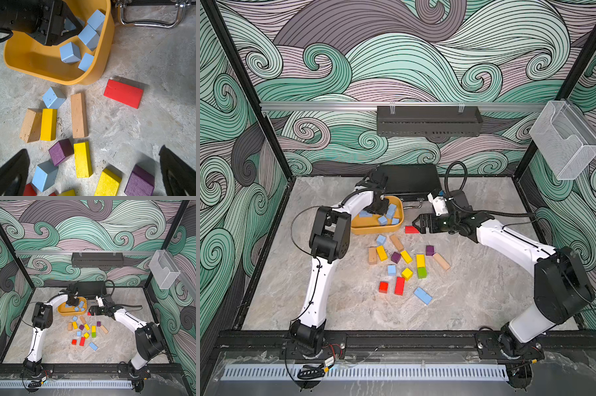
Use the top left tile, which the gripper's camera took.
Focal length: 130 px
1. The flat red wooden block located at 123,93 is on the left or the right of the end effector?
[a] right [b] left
a
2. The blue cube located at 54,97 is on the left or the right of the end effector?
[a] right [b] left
b
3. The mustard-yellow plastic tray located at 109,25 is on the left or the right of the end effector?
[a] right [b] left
a
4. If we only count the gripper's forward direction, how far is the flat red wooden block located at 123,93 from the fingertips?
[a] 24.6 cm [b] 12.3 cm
b
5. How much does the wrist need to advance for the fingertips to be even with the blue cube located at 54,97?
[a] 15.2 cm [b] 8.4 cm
a
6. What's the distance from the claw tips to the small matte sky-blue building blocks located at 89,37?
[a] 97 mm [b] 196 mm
b
